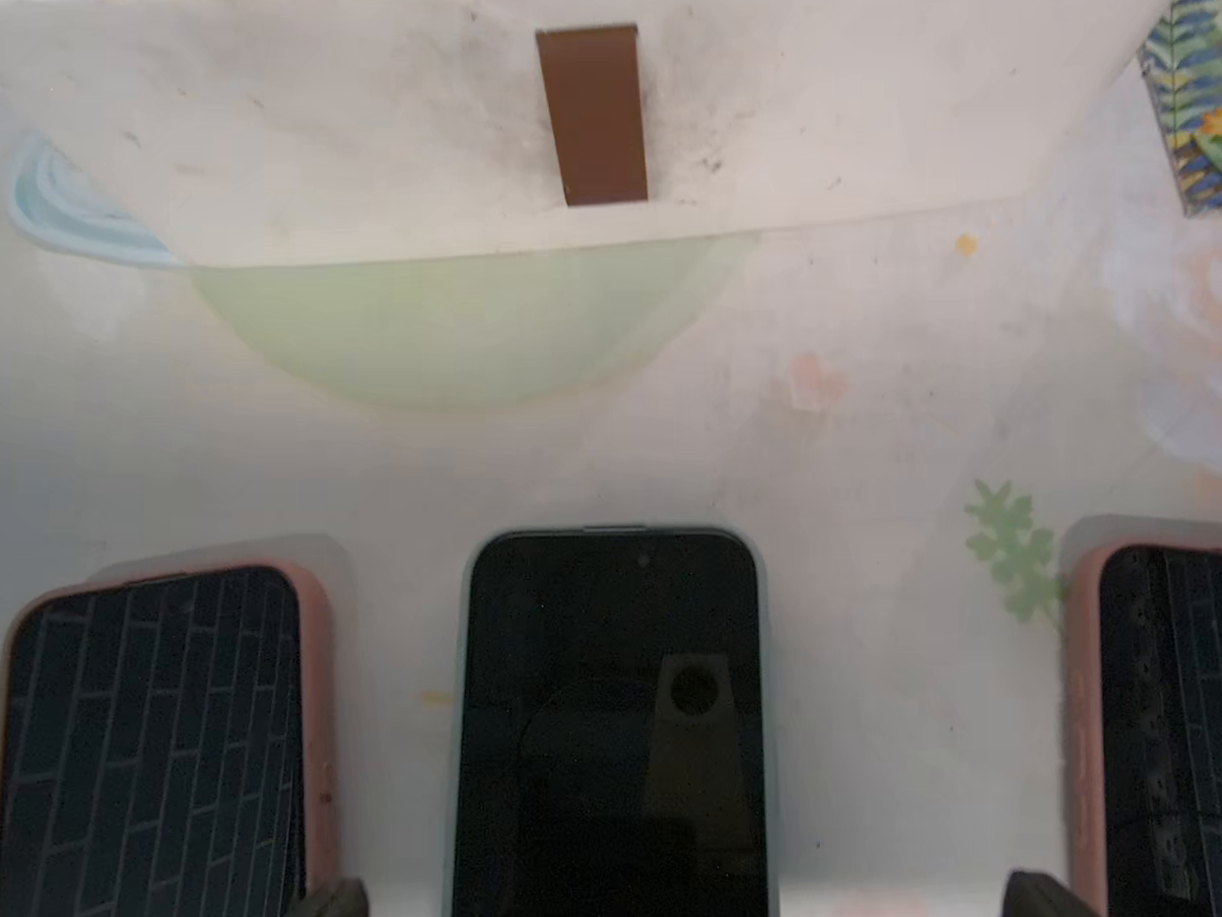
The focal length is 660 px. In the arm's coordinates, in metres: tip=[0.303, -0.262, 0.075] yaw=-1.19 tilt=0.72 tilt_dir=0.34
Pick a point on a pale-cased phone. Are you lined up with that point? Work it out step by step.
Pale-cased phone: pixel (610, 780)
Where the gripper would land, going straight down: (677, 819)
Error right in the image ≈ -0.015 m
Error up in the image ≈ 0.007 m
Image right, in the arm's axes = (cos(yaw), sin(yaw)) = (cos(-1.19), sin(-1.19)) = (0.372, -0.928)
Image up, in the arm's axes = (-sin(yaw), cos(yaw)) = (0.928, 0.372)
Move = error right × image right + error up × image up = -0.015 × (0.372, -0.928) + 0.007 × (0.928, 0.372) = (0.001, 0.017) m
Target = tip + move = (0.303, -0.262) + (0.001, 0.017) = (0.304, -0.245) m
Distance to move = √(0.001² + 0.017²) = 0.017 m
Lined up (within 0.02 m)? 0.017 < 0.02, so yes
